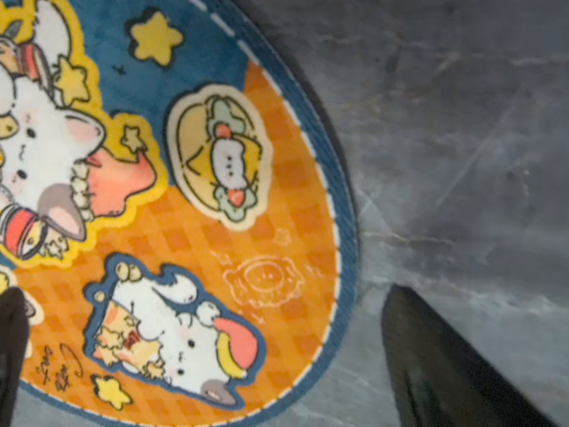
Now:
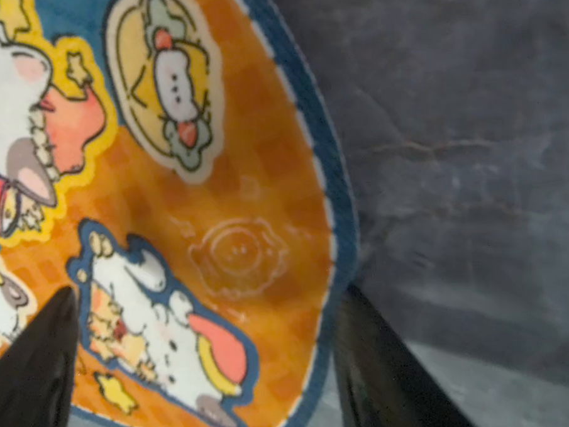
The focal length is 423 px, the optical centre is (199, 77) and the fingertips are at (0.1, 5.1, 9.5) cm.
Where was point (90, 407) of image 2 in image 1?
[79, 404]
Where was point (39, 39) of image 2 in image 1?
[98, 110]
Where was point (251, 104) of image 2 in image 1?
[292, 184]
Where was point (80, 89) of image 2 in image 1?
[132, 154]
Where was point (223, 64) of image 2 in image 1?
[273, 155]
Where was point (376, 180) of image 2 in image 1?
[365, 256]
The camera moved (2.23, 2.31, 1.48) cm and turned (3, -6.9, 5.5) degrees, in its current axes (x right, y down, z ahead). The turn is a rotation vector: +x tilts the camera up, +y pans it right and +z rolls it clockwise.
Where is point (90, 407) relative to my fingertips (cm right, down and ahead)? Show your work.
In image 1: (79, 404)
Lens distortion: small
Without the rotation = (79, 404) rotated by (-3, 6.9, -5.5) degrees = (162, 441)
Shift in x = 162 - 90 = 72 px
Pixels from centre = 162 - 199 = -37 px
Depth = (focal length × move right - pixels from centre × move ahead) / shift = (423 × 2.23 - (-37) × 1.48) / 72 = (943.29 - (-54.76)) / 72 = 998.05 / 72 = 13.9 cm
Right of the camera ≈ -3.6 cm
Down from the camera ≈ 10.1 cm
From the fingertips = (right, down, depth) - fingertips = (-3.6, 10.1, 13.9) - (0.1, 5.1, 9.5) = (-3.7, 5.0, 4.4) cm
Between the fingers? no
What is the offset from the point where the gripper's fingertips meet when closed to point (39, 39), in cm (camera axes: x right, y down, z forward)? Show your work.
In image 1: (98, 110)
Lens distortion: small
Without the rotation = (98, 110) rotated by (-3, 6.9, -5.5) degrees = (155, 138)
Shift in x = 155 - 39 = 116 px
Pixels from centre = 155 - 199 = -44 px
Depth = (focal length × move right - pixels from centre × move ahead) / shift = (423 × 2.23 - (-44) × 1.48) / 116 = (943.29 - (-65.12)) / 116 = 1008.41 / 116 = 8.7 cm
Right of the camera = (x - centre x) × depth / focal length = (39 - 199) × 8.7 / 423 = -3.3 cm
Down from the camera = (y - centre y) × depth / focal length = (39 - 77) × 8.7 / 423 = -0.8 cm
From the fingertips = (right, down, depth) - fingertips = (-3.3, -0.8, 8.7) - (0.1, 5.1, 9.5) = (-3.4, -5.9, -0.8) cm
Between the fingers? no
